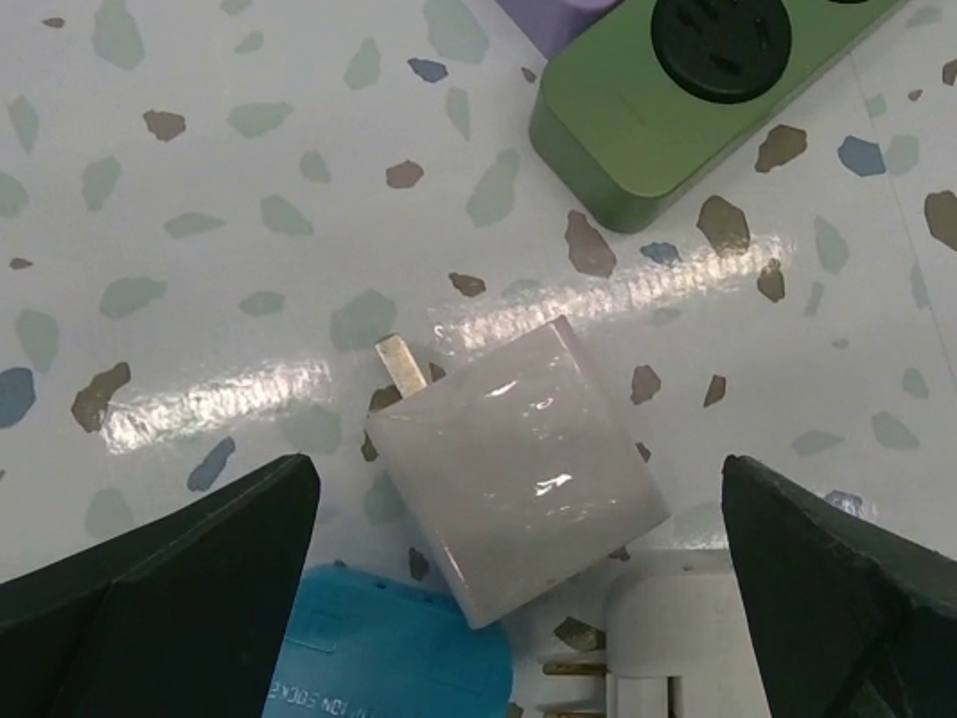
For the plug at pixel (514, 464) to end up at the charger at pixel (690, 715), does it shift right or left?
Right.
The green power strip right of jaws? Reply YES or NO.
YES.
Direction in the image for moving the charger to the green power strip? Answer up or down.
Up.
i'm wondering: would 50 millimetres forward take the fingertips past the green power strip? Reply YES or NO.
NO.
